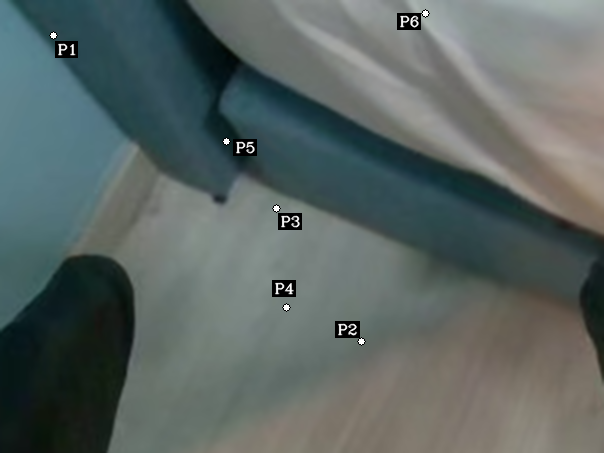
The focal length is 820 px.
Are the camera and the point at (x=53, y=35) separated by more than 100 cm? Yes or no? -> no
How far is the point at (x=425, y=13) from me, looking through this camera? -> approx. 36.6 cm
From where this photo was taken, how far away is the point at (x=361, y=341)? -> approx. 71.7 cm
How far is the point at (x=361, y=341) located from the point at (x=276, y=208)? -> approx. 15.0 cm
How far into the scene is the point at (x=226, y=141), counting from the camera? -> approx. 68.7 cm
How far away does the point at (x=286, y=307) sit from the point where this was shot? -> approx. 74.0 cm
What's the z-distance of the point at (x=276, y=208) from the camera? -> approx. 77.6 cm
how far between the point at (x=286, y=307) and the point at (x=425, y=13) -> approx. 41.6 cm
